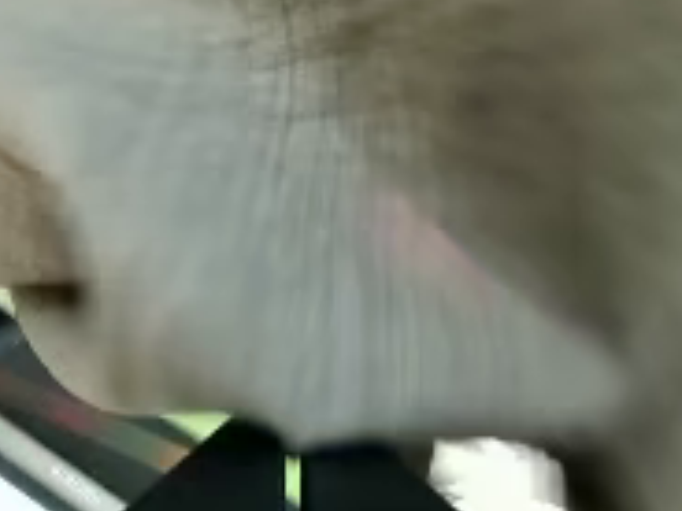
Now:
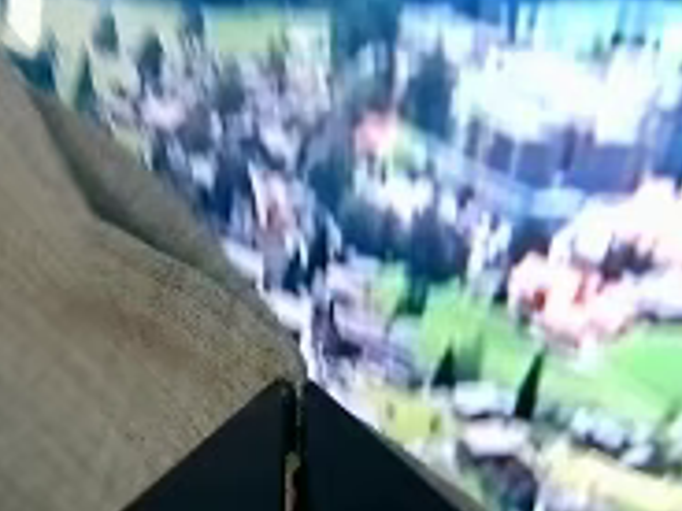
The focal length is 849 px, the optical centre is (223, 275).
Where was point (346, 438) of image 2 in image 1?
on the gripper
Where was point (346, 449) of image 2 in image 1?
on the gripper
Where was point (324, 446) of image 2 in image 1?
on the gripper
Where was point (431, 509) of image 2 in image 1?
on the gripper
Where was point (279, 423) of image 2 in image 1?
on the gripper
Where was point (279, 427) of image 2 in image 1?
on the gripper
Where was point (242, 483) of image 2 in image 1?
on the gripper
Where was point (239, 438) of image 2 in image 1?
on the gripper
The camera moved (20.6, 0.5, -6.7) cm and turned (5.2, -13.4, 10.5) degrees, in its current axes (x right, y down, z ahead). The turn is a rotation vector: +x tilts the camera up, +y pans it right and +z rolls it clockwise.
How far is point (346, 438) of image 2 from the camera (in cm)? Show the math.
Match in image 1: it moves with the camera, so can't triangulate
Depth by eye ≈ 13.4 cm
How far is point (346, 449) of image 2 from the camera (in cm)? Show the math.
Match in image 1: it moves with the camera, so can't triangulate
Depth by eye ≈ 13.0 cm
